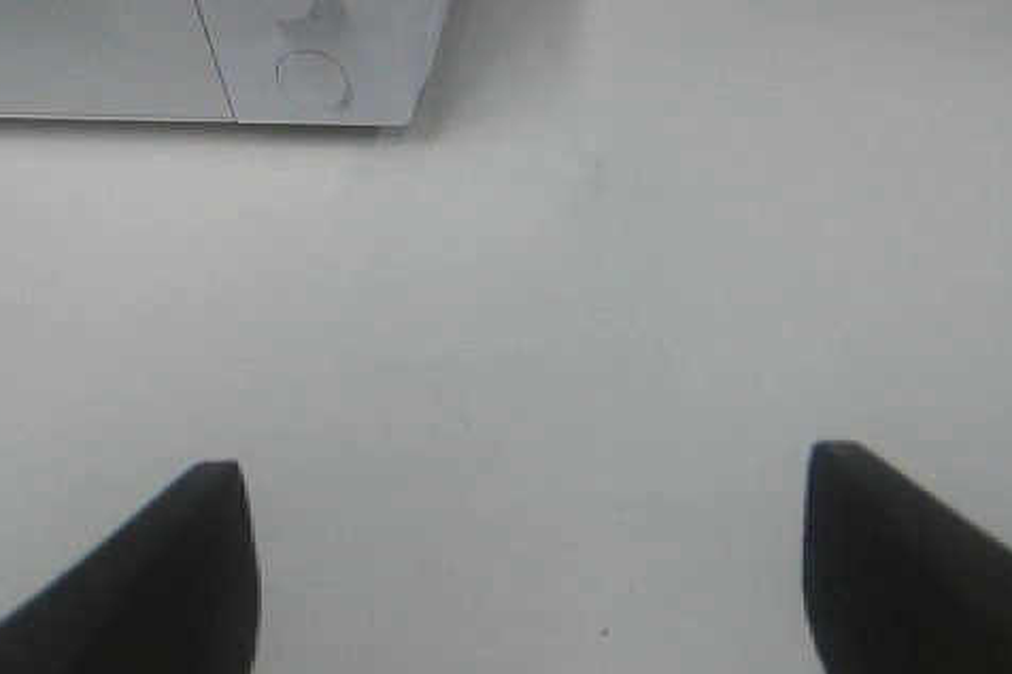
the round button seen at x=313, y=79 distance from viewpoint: 20 inches.
